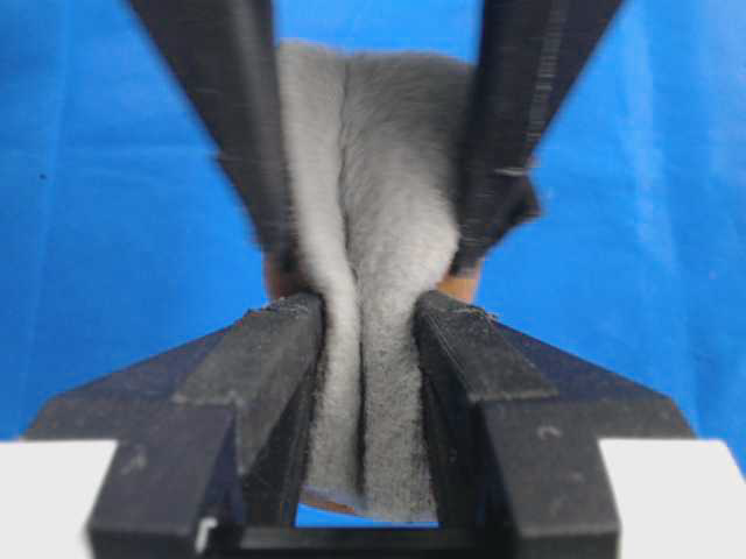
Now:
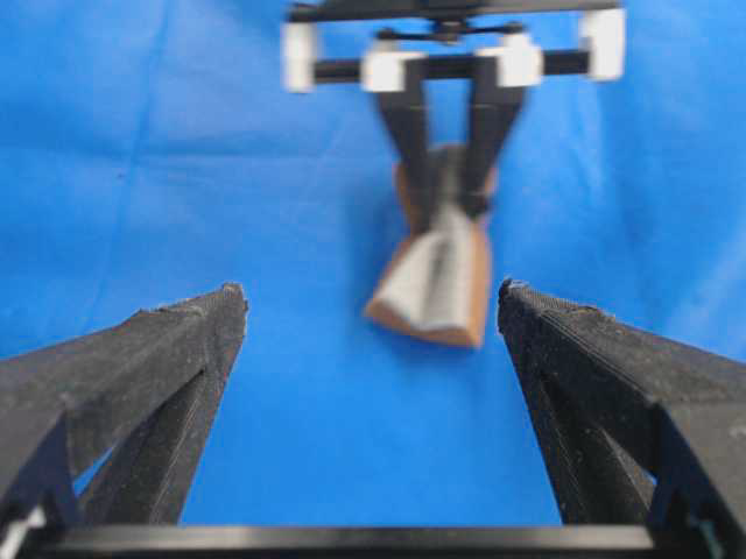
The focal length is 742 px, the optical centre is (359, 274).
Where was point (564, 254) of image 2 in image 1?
[611, 281]
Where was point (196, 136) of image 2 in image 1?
[142, 122]
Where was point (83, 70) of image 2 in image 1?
out of view
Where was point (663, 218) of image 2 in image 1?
[737, 230]
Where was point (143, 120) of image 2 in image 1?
[74, 99]
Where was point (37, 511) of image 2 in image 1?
on the gripper
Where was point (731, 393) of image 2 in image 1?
on the gripper
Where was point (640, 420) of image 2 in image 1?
on the gripper
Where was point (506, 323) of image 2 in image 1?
on the gripper
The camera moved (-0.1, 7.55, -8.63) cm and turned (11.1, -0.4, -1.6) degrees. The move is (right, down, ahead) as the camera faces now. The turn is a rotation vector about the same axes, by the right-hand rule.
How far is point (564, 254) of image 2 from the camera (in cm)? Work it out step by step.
Match in image 1: (611, 281)
Lens distortion: small
Corrected for the turn = (611, 281) rotated by (-11.1, 0.4, 1.6) degrees = (620, 434)
Shift in y = 434 - 254 = 180 px
Pixels from centre = 434 - 274 = 160 px
Depth = (focal length × move down - pixels from centre × move ahead) / shift = (742 × 7.55 - 160 × (-8.63)) / 180 = (5602.1 - (-1380.8)) / 180 = 6982.9 / 180 = 38.8 cm
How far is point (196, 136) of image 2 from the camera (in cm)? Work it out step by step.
Match in image 1: (142, 122)
Lens distortion: small
Corrected for the turn = (142, 122) rotated by (-11.1, 0.4, 1.6) degrees = (154, 262)
Shift in y = 262 - 136 = 126 px
Pixels from centre = 262 - 274 = -12 px
Depth = (focal length × move down - pixels from centre × move ahead) / shift = (742 × 7.55 - (-12) × (-8.63)) / 126 = (5602.1 - 103.56) / 126 = 5498.54 / 126 = 43.6 cm
